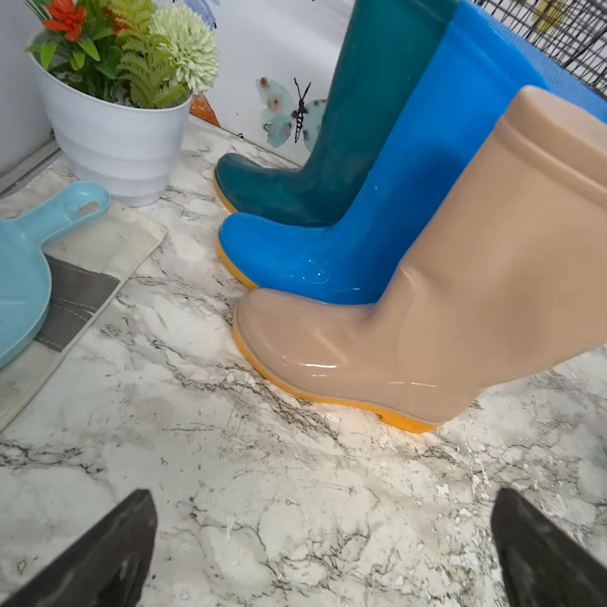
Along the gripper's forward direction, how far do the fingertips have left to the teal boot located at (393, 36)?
0.282 m

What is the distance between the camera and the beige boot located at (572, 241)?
0.185 m

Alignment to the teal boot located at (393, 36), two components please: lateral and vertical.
right: 0.062 m / up: 0.149 m

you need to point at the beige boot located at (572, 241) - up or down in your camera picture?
up

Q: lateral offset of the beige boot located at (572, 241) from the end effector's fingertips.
right: 0.138 m

